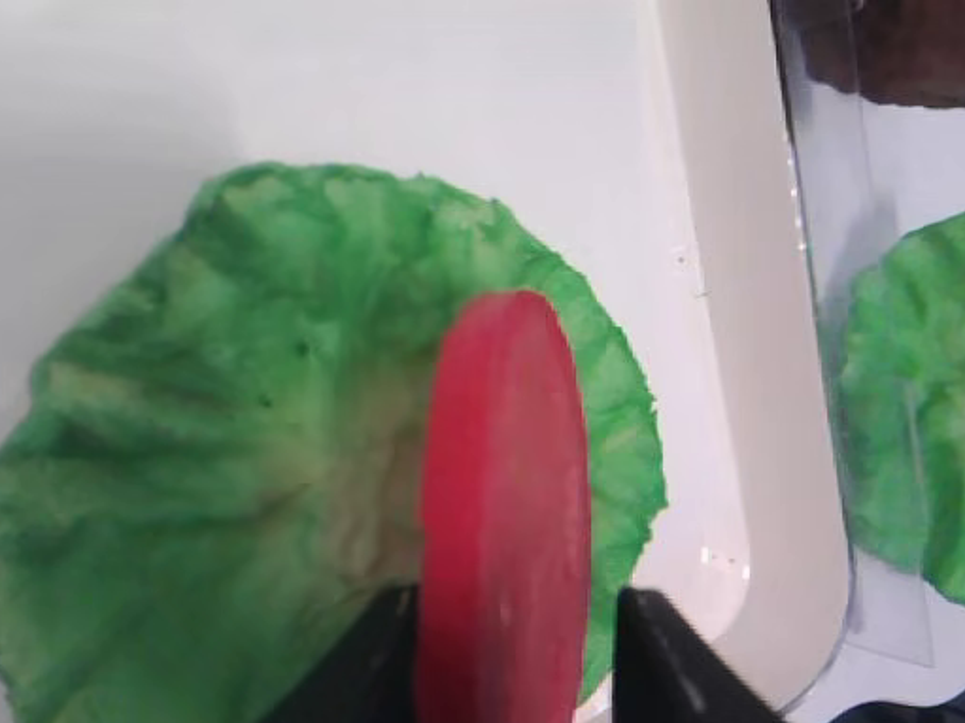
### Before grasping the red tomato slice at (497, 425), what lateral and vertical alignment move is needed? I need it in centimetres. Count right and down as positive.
(-0.3, -3.2)

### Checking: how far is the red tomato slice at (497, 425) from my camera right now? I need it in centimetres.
10.2

